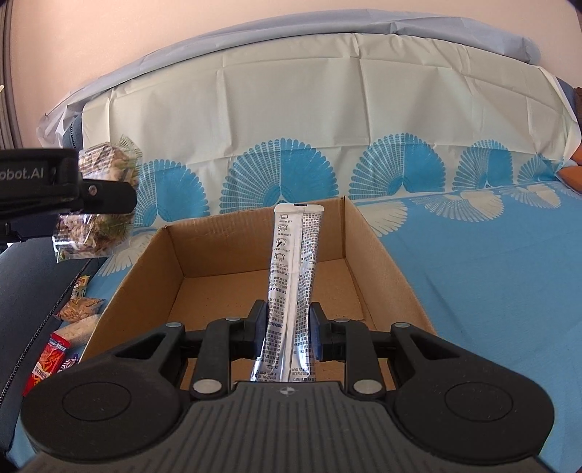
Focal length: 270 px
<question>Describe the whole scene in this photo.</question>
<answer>A black gripper holds a shiny silver packet in front of an open cardboard box. The box sits on a blue surface with a cream backrest decorated with blue fan shapes behind it. Several small wrapped items lie to the left.</answer>
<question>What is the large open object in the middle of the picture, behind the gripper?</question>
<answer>A cardboard box</answer>
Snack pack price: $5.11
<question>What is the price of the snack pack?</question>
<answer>$5.11</answer>
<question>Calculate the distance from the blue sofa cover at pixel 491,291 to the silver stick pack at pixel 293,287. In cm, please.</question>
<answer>Around 36.2 cm</answer>
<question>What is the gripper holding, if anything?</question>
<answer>The gripper is holding a slim, shiny silver packet.</answer>
